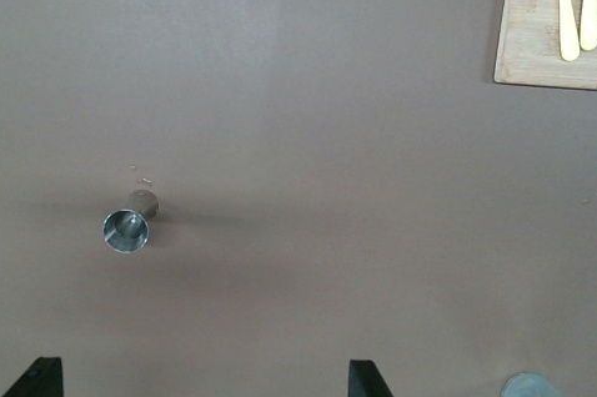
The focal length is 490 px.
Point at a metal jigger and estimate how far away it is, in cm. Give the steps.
Position in the image: (125, 225)
Opposite edges: (121, 210), (148, 236)
Size in pixels = sqrt((148 - 121)^2 + (236 - 210)^2) = 37 px
Actual size: about 4.1 cm
Depth = focal length * actual size / size in pixels = 490 * 4.1 / 37 = 54.3 cm
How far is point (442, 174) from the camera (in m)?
0.633
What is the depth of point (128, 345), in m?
0.660
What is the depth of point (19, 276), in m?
0.634
